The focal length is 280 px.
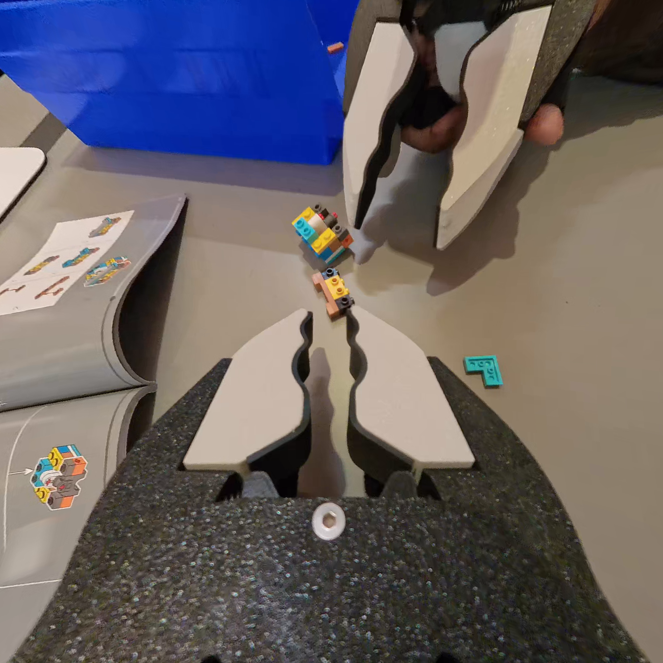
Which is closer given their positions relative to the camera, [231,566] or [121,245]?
[231,566]

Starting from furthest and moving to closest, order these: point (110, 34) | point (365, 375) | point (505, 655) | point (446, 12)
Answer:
point (110, 34), point (446, 12), point (365, 375), point (505, 655)

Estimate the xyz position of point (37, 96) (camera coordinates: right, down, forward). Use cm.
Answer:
(-25.5, -20.4, 24.1)

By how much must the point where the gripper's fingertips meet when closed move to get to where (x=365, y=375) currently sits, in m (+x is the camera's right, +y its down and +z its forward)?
(0.012, 0.023, -0.057)

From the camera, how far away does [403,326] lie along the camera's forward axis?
0.554 feet

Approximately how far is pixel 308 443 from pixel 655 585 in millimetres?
159

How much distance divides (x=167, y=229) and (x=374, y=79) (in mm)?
168

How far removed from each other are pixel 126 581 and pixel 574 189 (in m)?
0.28

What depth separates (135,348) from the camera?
18.7 cm

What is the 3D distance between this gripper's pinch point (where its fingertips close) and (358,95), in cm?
11.5

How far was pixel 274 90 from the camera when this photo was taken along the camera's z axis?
0.18 metres

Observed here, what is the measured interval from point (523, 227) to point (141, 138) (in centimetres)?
33.2

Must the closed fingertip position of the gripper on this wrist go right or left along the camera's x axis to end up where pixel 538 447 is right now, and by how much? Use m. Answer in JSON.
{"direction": "right", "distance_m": 0.102}

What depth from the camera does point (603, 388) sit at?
142 mm

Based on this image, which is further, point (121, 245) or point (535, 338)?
point (121, 245)

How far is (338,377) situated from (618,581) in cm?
14.5

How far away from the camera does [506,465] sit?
63 mm

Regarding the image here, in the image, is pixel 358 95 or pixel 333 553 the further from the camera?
pixel 358 95

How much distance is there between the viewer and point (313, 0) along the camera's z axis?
277 mm

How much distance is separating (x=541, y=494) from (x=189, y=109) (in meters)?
0.30

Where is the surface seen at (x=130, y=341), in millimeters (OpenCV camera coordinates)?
(-137, 7, 190)

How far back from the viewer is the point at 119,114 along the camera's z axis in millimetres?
237

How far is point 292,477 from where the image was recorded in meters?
0.14

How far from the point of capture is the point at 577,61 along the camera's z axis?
21.5 centimetres

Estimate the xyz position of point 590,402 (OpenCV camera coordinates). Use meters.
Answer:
(0.131, 0.036, 0.140)

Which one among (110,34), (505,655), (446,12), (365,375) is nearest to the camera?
(505,655)

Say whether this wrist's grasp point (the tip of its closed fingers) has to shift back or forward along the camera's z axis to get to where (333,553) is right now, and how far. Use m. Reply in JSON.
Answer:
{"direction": "back", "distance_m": 0.098}
